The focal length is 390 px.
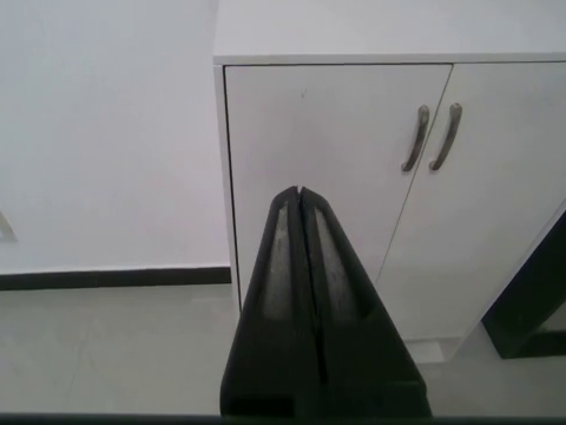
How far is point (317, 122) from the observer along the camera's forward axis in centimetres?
42.6

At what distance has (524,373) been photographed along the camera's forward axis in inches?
37.51

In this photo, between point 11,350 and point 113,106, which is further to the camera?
point 11,350

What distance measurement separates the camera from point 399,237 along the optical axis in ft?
1.935

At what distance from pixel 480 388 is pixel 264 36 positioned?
925mm

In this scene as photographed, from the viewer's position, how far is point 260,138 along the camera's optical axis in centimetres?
42.8

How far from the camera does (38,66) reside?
2.044ft

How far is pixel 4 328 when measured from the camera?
93.2cm

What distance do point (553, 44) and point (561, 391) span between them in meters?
0.867

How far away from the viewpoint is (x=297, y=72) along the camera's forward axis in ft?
1.255

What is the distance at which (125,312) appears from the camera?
3.200ft

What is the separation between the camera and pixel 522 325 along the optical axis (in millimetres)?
862

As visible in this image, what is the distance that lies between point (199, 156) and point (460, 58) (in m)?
0.507

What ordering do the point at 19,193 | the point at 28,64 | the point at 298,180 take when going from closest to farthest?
the point at 298,180 → the point at 28,64 → the point at 19,193

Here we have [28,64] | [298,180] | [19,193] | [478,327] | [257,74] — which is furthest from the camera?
[478,327]

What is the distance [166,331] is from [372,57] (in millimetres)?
814

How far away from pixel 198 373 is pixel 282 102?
717 mm

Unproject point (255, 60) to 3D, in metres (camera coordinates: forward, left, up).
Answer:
(0.367, 0.027, 0.142)

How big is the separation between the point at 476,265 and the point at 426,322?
0.191m

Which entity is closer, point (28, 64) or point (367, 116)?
point (367, 116)

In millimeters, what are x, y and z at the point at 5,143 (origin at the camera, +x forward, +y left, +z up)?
(711, 523, 130)

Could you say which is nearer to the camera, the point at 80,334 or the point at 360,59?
the point at 360,59

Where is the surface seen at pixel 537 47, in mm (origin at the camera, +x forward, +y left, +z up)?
(413, -261, 169)
